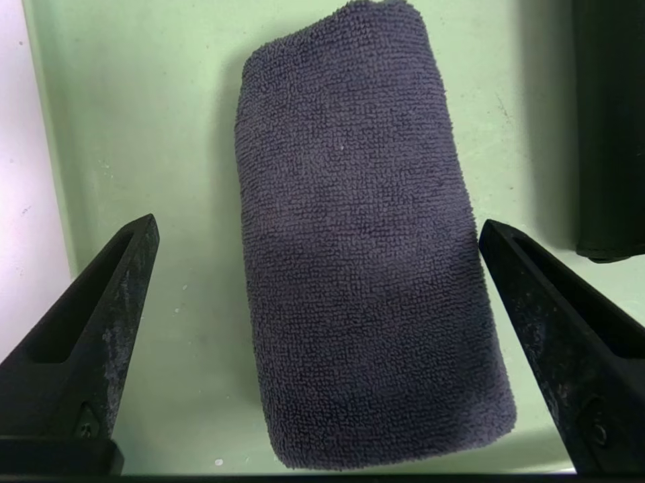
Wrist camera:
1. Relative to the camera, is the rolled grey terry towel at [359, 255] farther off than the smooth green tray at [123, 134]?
No
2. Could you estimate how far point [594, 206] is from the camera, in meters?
0.149m
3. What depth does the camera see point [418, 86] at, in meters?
0.119m
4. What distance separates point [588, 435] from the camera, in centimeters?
8.3cm
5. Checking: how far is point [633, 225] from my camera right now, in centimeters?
13.7cm
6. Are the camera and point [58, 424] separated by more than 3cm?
Yes
